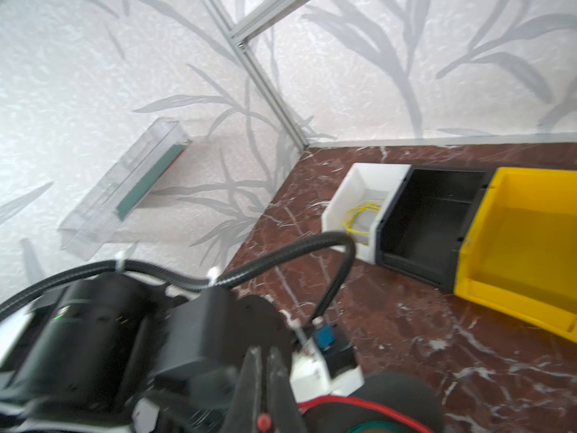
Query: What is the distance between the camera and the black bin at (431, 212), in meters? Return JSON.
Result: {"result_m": 0.461}
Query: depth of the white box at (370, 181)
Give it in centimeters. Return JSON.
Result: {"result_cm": 55.2}
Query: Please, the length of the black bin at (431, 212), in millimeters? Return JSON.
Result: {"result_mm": 181}
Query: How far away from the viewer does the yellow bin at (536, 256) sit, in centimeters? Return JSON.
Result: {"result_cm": 33.7}
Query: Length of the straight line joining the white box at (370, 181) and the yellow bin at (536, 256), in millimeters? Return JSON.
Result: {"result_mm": 283}
